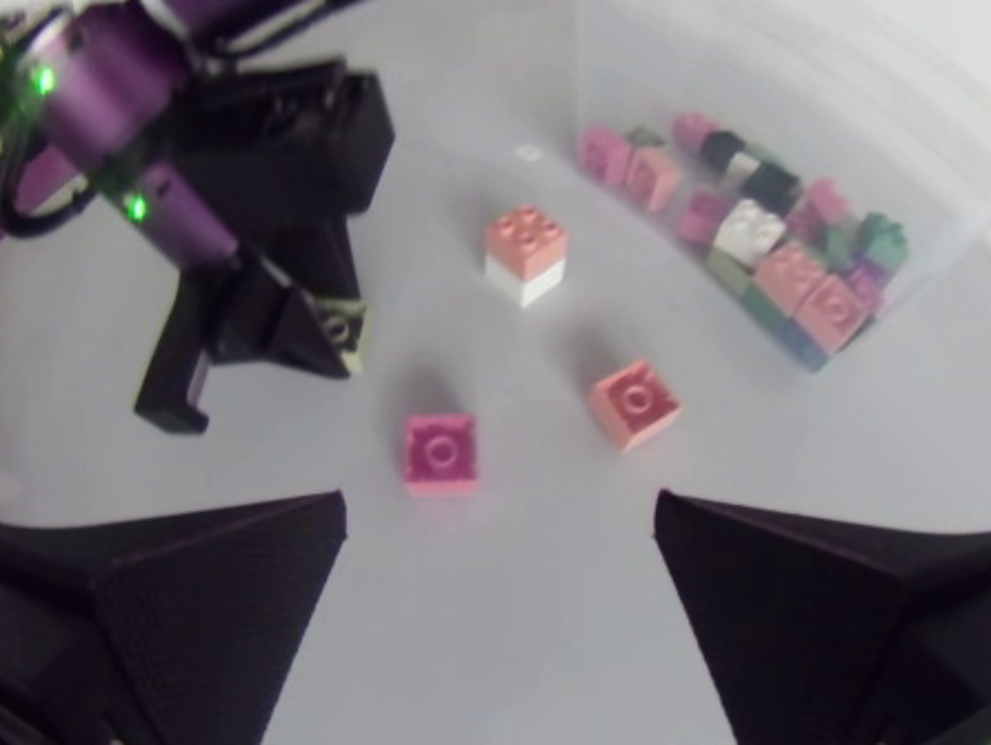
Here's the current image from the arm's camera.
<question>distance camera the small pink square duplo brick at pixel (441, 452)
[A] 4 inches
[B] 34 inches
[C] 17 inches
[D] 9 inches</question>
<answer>D</answer>
